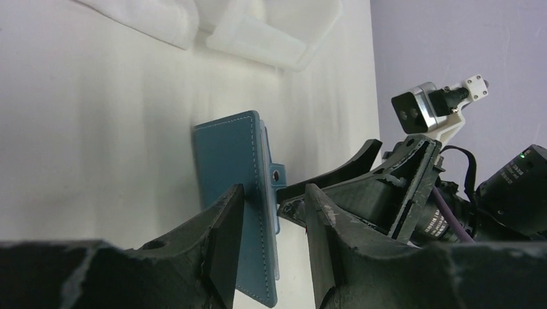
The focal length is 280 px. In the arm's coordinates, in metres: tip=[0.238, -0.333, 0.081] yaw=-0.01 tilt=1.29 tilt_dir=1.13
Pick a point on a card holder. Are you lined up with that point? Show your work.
Card holder: pixel (230, 138)
Where the gripper would land if lowered vertically: (267, 190)
Gap right in the picture ≈ -0.010 m
Gap up in the picture ≈ 0.030 m
Picture right, in the arm's axes = (cos(yaw), sin(yaw)) = (cos(-0.01), sin(-0.01)) = (1.000, -0.010)
Picture up, in the arm's axes = (-sin(yaw), cos(yaw)) = (0.010, 1.000)
Move = gap right * picture right + gap up * picture up = -0.010 * (1.000, -0.010) + 0.030 * (0.010, 1.000) = (-0.010, 0.030) m
Goal = tip + move = (0.238, -0.333) + (-0.010, 0.030) = (0.228, -0.303) m
Distance to move = sqrt((-0.010)^2 + 0.030^2) = 0.032 m
Lined up (within 0.02 m)? 0.032 >= 0.02, so no
